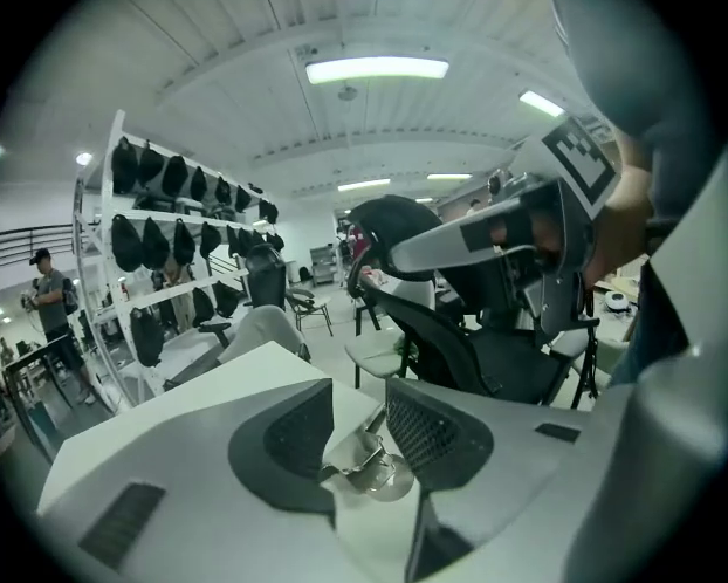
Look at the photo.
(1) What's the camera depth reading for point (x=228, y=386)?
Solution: 0.35 meters
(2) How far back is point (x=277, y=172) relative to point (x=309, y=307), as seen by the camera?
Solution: 0.77 meters
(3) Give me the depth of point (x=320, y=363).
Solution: 1.77 meters
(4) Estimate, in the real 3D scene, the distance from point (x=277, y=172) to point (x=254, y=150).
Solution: 0.77 meters
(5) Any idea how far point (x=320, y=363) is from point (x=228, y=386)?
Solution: 1.53 meters
